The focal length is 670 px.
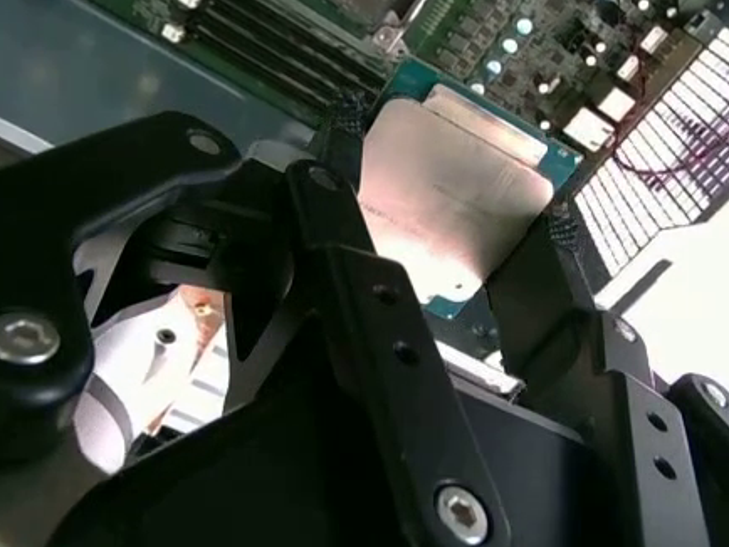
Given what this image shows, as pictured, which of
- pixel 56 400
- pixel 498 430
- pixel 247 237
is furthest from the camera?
pixel 247 237

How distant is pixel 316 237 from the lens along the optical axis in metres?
0.094

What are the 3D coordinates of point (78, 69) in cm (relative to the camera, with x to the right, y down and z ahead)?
(-12.3, -8.8, 28.4)

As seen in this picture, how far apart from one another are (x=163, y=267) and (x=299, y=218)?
23mm

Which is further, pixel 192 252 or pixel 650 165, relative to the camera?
pixel 650 165

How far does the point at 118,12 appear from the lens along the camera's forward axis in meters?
0.345

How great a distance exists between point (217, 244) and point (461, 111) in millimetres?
58

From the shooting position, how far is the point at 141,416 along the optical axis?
0.450 m

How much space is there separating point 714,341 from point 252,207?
47.2 centimetres

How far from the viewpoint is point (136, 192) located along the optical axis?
89 millimetres

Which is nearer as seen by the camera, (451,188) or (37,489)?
(37,489)

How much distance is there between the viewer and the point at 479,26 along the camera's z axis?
13.26 inches

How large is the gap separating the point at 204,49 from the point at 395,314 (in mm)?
310

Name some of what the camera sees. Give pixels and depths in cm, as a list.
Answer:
- cpu [447, 210]: 14.5 cm

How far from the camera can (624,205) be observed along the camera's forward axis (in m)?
0.307

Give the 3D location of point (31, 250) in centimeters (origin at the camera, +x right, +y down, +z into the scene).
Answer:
(-3.6, -0.3, 7.4)

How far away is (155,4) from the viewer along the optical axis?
34.2 centimetres

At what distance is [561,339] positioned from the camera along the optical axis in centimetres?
12.3
